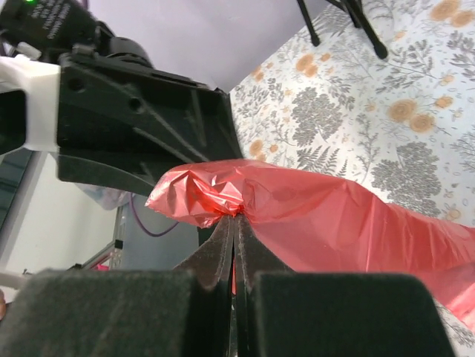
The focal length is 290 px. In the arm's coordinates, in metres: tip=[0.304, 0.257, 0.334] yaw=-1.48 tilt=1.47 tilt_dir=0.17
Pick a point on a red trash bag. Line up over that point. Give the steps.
Red trash bag: at (320, 222)
Spot straight below the gripper: (235, 219)
Gap right in the picture ≈ 0.024 m
Gap up in the picture ≈ 0.008 m
Picture right, in the arm's axes = (cos(yaw), sin(yaw)) = (cos(-1.48), sin(-1.48)) = (0.091, -0.996)
Picture up, in the arm's axes = (-sin(yaw), cos(yaw)) = (0.996, 0.091)
Move = gap right × picture right + gap up × picture up = 0.024 × (0.091, -0.996) + 0.008 × (0.996, 0.091) = (0.010, -0.023) m
Target = tip + move = (0.304, 0.257) + (0.010, -0.023) = (0.314, 0.234) m
Length of the move = √(0.010² + (-0.023)²) = 0.025 m
Lined up already (within 0.02 m)? 0.025 ≥ 0.02, so no
